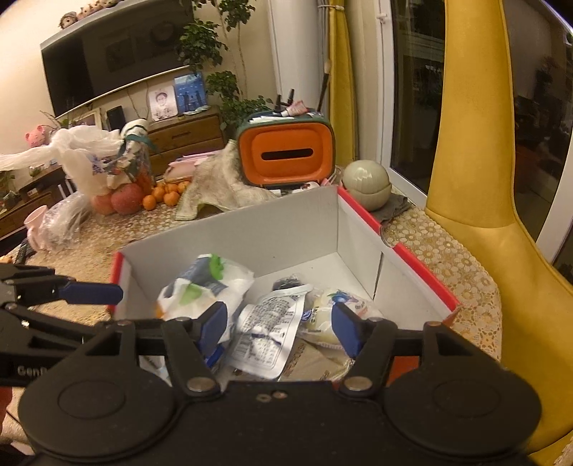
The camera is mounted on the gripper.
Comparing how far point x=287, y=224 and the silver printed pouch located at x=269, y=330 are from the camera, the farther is point x=287, y=224.
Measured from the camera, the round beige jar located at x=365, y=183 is 410 mm away.
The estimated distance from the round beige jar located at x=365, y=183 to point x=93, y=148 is 559 mm.
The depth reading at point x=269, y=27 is 1241 mm.
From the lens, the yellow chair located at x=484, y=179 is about 328 mm away.
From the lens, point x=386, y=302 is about 268 mm away.
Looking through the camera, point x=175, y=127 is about 1425 mm away.
